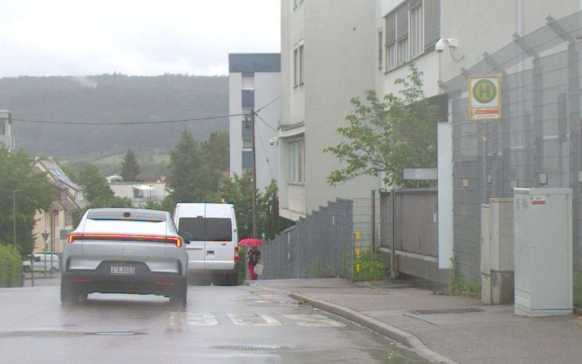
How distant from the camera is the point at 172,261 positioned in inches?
1253

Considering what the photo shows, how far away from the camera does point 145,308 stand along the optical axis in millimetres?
30276

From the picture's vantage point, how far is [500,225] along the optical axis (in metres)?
29.7

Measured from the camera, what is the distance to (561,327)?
23.0 m

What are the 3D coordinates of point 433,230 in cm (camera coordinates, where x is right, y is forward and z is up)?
(342, 5051, -114)

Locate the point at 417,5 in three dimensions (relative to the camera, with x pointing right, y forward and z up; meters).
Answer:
(4.21, 70.70, 5.84)

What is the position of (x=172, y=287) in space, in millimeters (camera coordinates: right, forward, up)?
(-1791, 31845, -1586)

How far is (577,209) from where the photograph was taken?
24732 mm

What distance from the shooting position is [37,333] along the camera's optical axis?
927 inches

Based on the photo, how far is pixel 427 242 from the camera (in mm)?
51390

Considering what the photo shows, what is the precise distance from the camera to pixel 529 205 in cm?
2844

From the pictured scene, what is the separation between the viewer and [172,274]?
3181 cm
